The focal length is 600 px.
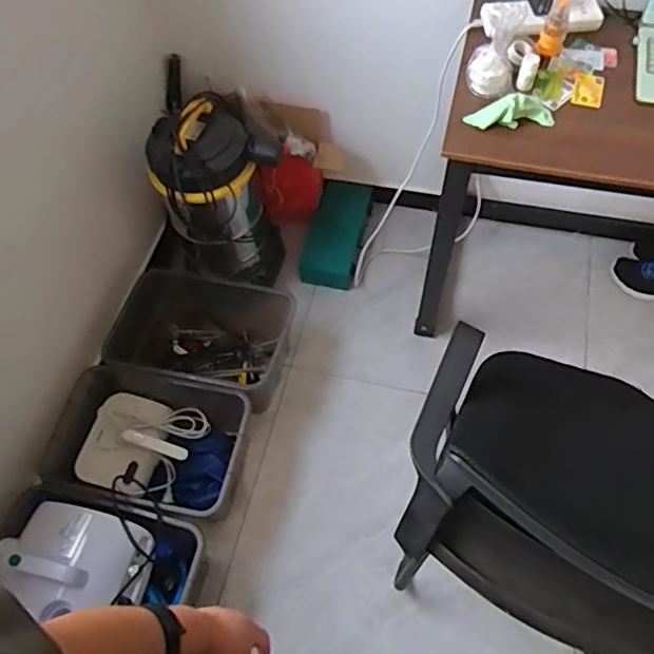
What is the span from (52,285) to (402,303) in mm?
972

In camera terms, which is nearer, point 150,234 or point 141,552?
point 141,552

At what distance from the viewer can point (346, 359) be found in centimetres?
172.5

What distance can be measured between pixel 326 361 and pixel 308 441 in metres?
0.29

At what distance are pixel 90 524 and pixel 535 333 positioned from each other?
122.8 centimetres

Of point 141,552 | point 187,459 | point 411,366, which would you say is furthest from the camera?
point 411,366

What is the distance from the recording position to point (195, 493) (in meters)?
1.43

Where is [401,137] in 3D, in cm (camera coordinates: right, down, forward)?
(22.5, -57.3, 180.1)

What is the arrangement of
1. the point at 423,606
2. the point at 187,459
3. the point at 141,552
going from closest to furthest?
the point at 141,552 < the point at 423,606 < the point at 187,459

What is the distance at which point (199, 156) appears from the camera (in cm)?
131.5

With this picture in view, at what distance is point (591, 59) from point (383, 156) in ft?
2.38

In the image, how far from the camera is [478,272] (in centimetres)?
179.1

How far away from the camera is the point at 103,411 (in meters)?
1.47

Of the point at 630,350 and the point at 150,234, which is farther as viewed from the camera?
the point at 150,234

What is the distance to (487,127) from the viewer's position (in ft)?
3.64

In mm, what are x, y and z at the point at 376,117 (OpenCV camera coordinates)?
(148, -631, 1796)

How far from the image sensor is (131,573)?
3.848 ft

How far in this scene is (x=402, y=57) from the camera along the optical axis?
1.73 meters

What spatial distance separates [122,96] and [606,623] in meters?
1.51

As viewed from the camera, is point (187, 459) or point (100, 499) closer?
point (100, 499)

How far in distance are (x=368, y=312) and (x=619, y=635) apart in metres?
1.03

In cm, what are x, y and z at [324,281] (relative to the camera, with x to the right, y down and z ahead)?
(-0.8, -13.6, 176.9)

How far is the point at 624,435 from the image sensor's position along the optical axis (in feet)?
3.72
